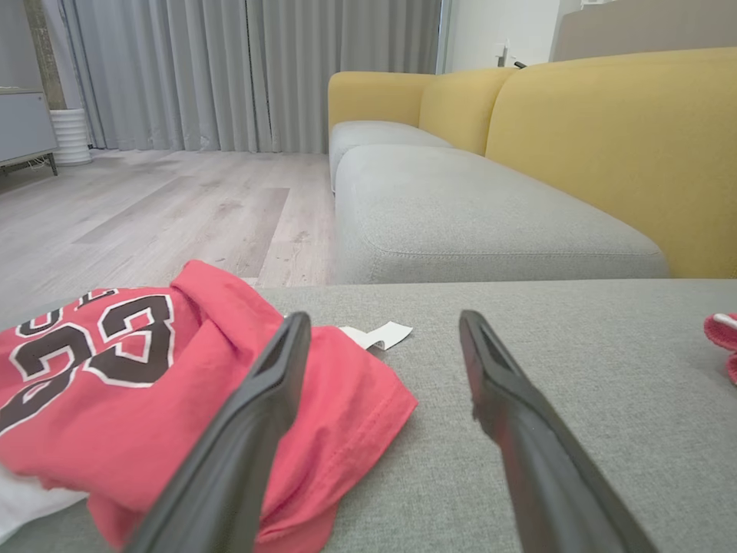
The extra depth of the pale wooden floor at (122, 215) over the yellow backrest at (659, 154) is 1.00 metres.
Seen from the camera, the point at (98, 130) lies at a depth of 3.22 metres.
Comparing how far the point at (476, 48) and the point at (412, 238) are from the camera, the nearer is the point at (412, 238).
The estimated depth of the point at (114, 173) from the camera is 2.46 metres.
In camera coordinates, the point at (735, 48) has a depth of 0.63 metres.
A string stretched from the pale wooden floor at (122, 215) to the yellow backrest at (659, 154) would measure 1.95 metres.
